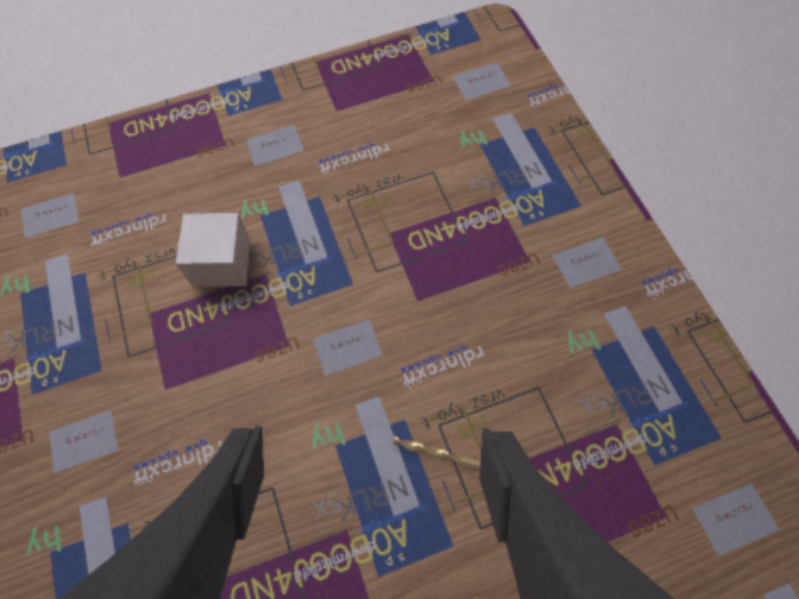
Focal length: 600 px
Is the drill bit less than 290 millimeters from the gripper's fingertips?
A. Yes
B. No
A. Yes

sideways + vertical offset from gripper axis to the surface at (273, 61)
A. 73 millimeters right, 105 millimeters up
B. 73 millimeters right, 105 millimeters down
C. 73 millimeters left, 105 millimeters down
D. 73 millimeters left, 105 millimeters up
D. 73 millimeters left, 105 millimeters up

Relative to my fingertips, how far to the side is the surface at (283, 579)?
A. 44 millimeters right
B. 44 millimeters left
B. 44 millimeters left

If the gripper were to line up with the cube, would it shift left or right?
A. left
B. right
A. left

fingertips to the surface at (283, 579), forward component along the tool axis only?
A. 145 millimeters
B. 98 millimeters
A. 145 millimeters

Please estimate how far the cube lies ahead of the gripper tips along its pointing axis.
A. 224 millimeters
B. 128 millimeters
A. 224 millimeters

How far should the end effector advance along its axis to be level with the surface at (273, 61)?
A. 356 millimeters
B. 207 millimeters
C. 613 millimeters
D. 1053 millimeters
A. 356 millimeters

